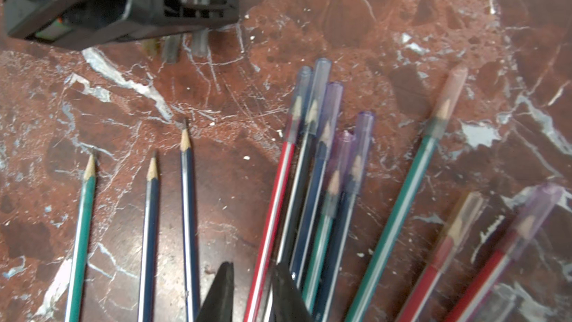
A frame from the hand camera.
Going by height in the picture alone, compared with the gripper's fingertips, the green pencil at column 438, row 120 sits higher.
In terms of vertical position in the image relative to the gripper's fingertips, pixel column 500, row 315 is further down.
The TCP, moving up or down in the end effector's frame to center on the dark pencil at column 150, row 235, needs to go 29 mm down.
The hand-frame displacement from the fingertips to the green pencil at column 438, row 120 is 109 mm to the right, 29 mm up and 72 mm forward.
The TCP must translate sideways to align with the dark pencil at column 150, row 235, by 61 mm to the left.
